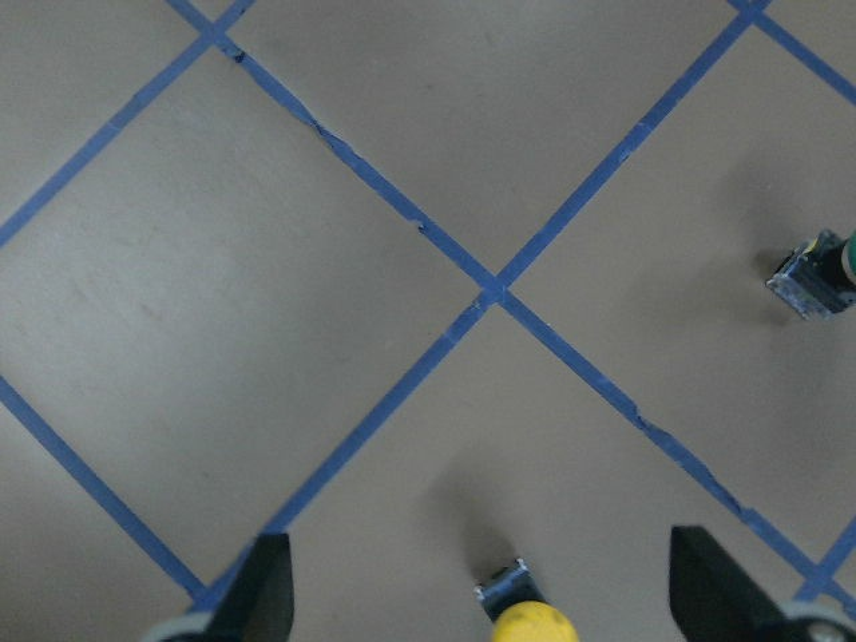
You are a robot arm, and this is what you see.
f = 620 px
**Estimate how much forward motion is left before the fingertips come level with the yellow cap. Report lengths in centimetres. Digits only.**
14.2

